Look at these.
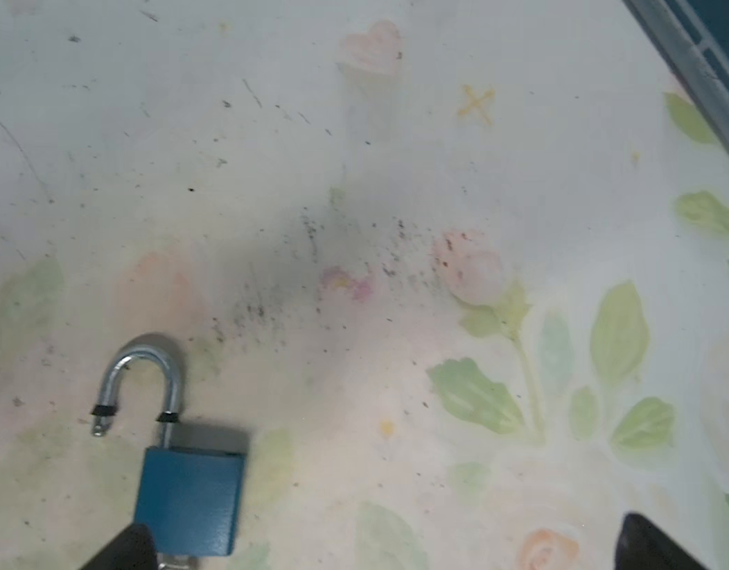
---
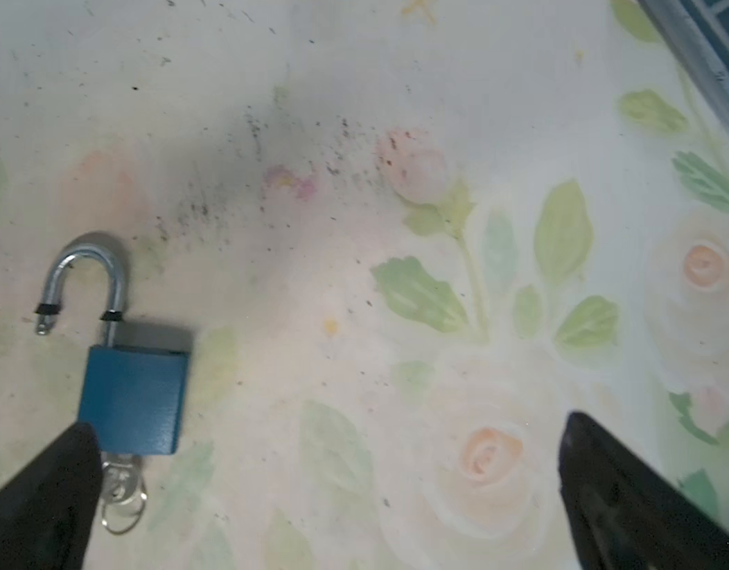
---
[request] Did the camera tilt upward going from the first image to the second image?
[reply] no
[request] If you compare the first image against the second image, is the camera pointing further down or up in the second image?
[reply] down
